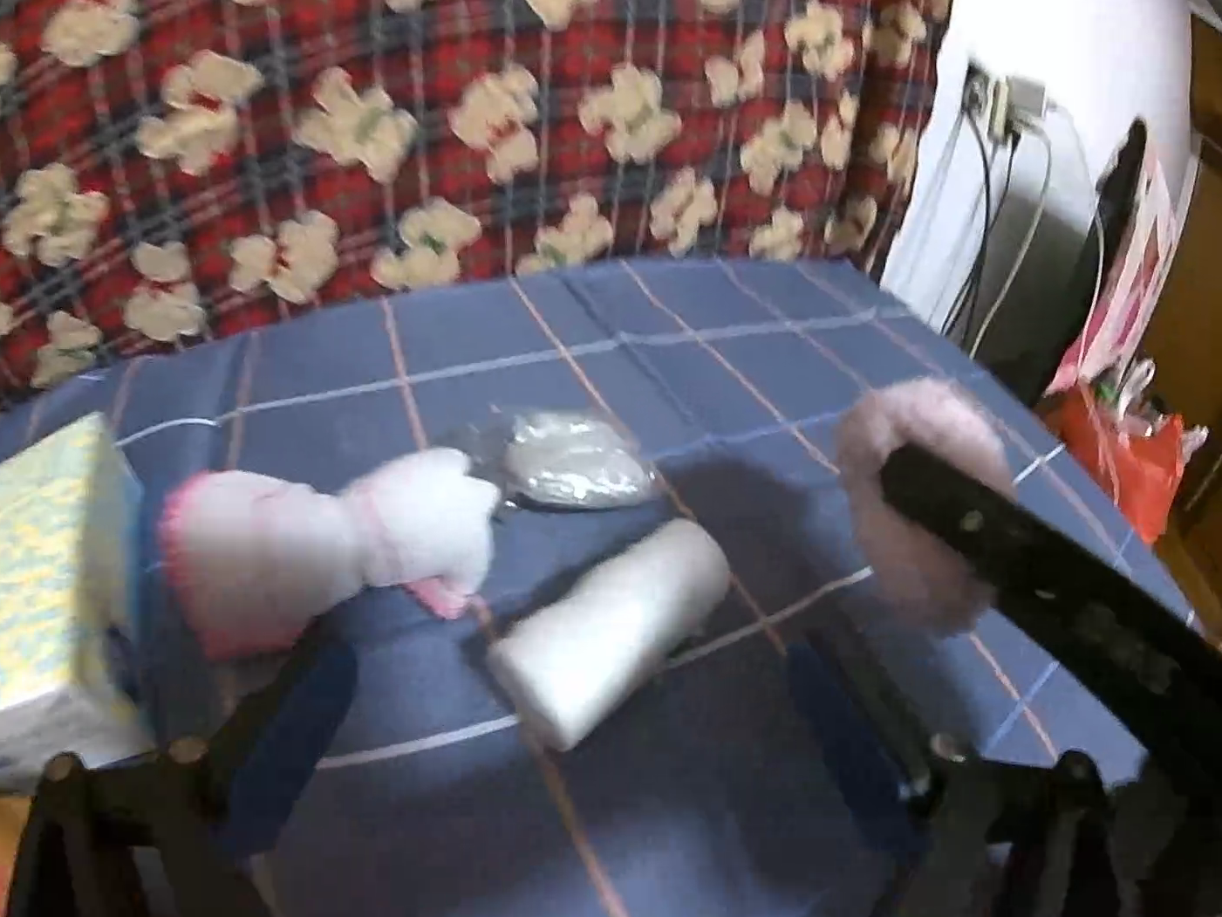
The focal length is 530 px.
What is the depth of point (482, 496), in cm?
15.4
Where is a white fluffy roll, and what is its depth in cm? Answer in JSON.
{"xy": [573, 661], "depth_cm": 13.3}
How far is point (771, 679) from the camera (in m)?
0.162
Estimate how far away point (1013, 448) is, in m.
0.269
